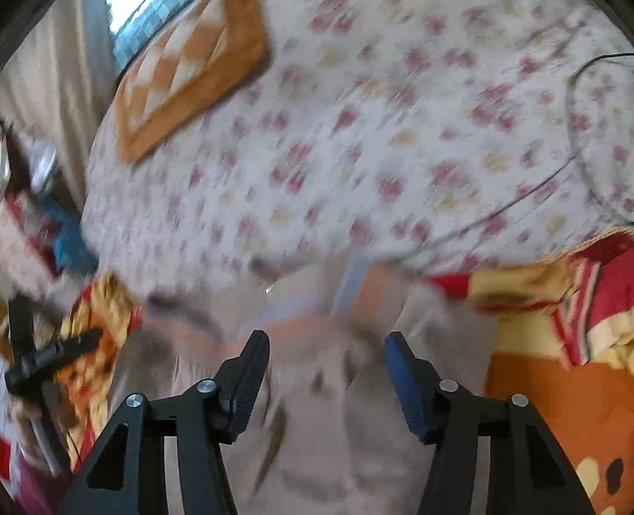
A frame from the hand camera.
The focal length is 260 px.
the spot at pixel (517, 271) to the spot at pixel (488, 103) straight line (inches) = 7
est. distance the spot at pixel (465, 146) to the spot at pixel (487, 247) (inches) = 4
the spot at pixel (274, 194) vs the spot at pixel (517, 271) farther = spot at pixel (274, 194)
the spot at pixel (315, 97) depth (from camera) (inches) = 11
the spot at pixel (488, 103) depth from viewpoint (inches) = 8
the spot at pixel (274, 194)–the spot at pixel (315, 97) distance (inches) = 5
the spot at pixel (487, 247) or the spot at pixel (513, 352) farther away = spot at pixel (487, 247)
